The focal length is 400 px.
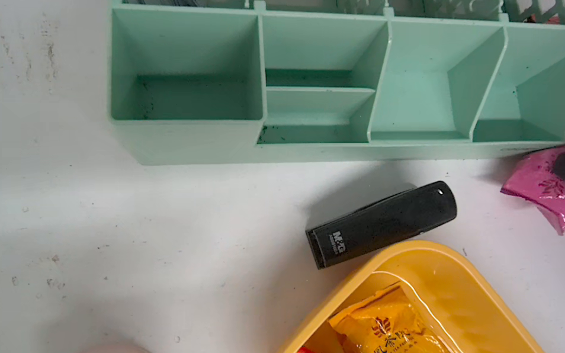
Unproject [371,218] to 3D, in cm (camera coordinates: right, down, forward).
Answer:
(6.2, 2.8, 27.9)

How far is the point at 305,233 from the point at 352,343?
0.08 metres

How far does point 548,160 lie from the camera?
0.33 meters

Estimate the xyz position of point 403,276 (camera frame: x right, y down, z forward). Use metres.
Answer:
(0.092, 0.072, 0.301)

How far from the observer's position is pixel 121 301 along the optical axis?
274mm

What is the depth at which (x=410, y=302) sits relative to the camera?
26.5 centimetres

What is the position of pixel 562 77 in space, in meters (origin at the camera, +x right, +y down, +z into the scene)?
(0.220, -0.072, 0.316)

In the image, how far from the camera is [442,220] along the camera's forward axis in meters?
0.28

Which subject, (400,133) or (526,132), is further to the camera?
(526,132)

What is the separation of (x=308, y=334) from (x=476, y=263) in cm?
17.3

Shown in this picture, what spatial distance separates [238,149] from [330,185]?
0.09 m

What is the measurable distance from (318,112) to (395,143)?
0.06 metres

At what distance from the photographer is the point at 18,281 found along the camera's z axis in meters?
0.27

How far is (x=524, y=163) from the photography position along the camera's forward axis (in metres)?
0.33

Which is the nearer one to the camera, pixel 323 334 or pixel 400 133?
pixel 323 334

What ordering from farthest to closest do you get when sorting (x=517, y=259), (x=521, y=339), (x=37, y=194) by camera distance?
(x=517, y=259), (x=37, y=194), (x=521, y=339)

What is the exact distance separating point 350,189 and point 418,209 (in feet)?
0.19

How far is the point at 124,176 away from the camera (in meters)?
0.29

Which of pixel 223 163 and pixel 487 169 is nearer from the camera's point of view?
pixel 223 163

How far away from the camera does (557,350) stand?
32.2 centimetres

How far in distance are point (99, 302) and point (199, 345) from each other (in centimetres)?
7.4

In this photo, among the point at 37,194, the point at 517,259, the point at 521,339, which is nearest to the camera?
the point at 521,339

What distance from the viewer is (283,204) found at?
1.008 feet
